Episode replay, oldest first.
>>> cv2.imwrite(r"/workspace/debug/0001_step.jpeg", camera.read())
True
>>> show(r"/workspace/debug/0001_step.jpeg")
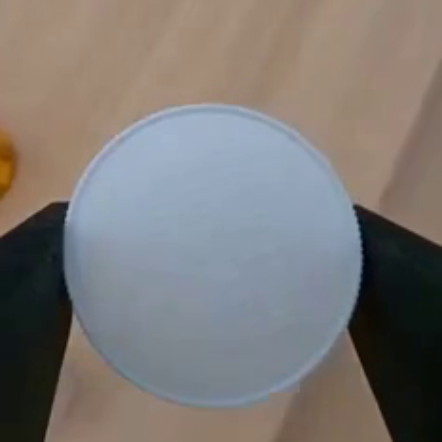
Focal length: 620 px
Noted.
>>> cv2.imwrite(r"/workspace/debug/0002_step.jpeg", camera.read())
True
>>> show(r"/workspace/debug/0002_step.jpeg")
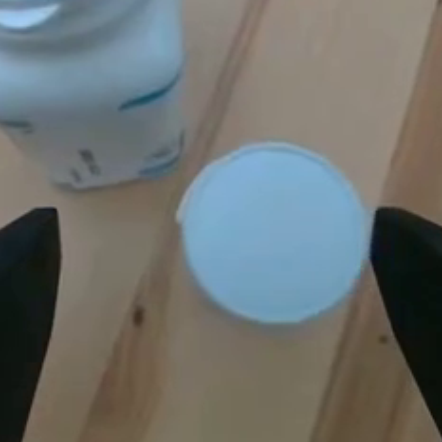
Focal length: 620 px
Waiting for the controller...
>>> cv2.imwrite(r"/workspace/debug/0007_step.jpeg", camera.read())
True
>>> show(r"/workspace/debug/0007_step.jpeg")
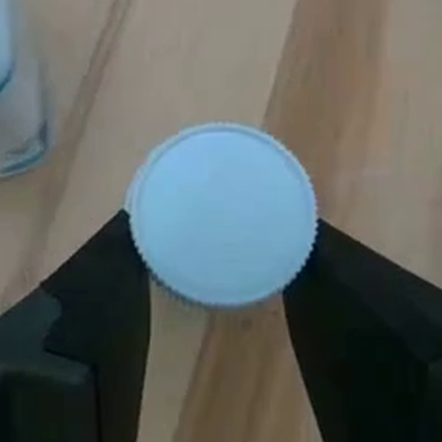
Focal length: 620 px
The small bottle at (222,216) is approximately 2.6 centimeters in width.
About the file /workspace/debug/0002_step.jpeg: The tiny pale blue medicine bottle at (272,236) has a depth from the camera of 8.7 centimeters.
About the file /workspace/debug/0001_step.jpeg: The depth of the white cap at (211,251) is 8.8 centimeters.
